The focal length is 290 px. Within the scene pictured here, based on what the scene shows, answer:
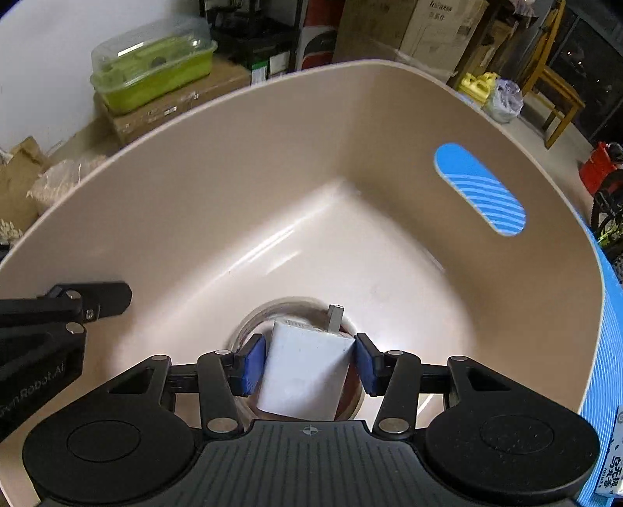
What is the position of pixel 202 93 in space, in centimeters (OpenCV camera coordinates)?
(-28.3, -47.7, 61.8)

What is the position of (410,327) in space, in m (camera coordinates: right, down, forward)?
(0.077, 0.039, 0.210)

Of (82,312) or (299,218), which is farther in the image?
(299,218)

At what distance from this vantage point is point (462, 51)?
2.258ft

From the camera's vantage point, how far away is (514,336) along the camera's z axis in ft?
0.546

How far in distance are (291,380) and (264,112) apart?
13.1 cm

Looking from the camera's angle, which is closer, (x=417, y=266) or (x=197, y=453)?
(x=197, y=453)

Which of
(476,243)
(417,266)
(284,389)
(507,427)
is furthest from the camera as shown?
(417,266)

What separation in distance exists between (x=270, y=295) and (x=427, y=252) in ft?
0.439

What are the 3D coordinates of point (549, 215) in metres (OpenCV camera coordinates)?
(0.152, -0.038, 0.135)

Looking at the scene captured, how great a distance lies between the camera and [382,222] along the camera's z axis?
240 mm

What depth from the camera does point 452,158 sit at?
17.2 cm

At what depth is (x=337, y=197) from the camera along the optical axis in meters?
0.240

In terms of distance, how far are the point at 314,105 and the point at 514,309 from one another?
197 mm

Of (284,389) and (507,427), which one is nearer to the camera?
(507,427)

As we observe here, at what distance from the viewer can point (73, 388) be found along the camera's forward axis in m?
0.119

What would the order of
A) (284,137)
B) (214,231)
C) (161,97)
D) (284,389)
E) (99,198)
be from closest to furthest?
(99,198) < (284,389) < (284,137) < (214,231) < (161,97)

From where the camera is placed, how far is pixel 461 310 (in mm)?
219

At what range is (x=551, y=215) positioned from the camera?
0.440ft

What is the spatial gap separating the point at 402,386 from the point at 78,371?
0.114m

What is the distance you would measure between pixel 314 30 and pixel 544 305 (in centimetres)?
96.1

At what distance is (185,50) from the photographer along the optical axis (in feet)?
1.788

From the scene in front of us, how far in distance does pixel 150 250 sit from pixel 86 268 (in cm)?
3.9
